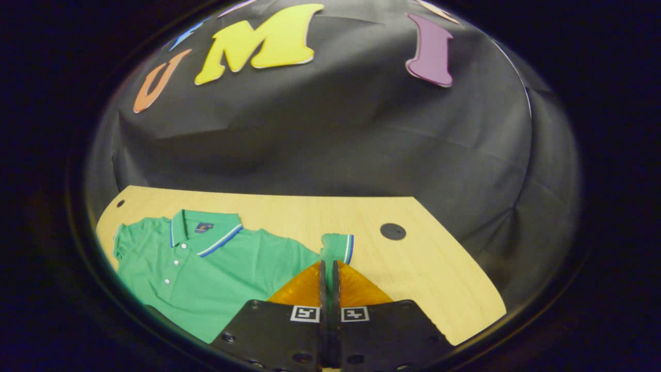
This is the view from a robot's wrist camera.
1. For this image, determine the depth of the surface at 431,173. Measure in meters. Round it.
0.39 m
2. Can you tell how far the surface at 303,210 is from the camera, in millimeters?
354 mm
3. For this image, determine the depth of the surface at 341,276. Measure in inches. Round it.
4 in
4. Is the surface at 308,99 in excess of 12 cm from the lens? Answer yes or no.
yes
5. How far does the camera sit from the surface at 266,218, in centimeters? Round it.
31 cm
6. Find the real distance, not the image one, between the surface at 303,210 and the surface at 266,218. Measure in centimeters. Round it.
8 cm
